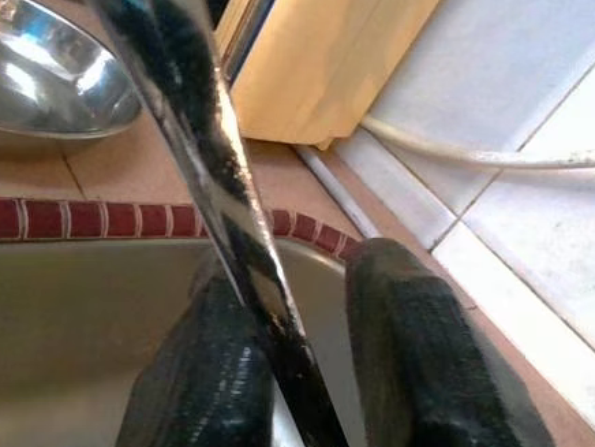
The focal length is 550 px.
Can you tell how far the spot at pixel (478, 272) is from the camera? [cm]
40.9 cm.
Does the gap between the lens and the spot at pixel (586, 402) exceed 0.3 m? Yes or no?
Yes.
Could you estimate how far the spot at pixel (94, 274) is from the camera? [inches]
10.7 in.
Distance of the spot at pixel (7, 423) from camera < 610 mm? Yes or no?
Yes.
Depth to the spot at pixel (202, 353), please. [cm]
6.3 cm.
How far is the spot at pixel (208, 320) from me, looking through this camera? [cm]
6.8 cm.
